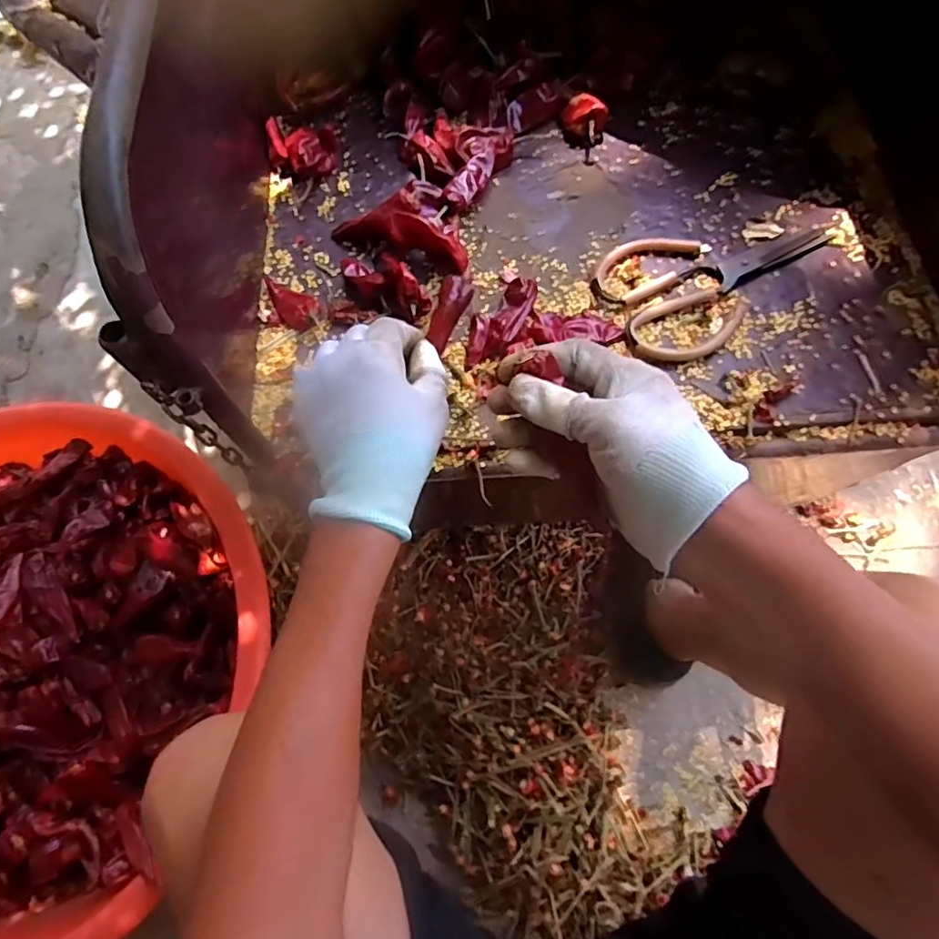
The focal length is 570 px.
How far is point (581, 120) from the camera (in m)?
0.511
